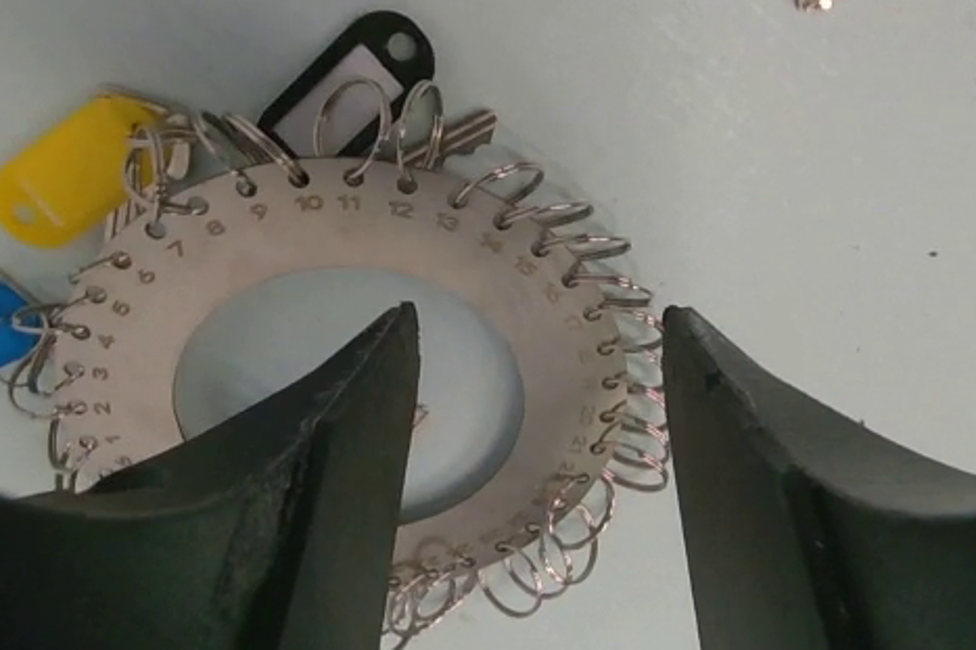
the yellow-capped key near column 49, row 193 width - 0.022 meters
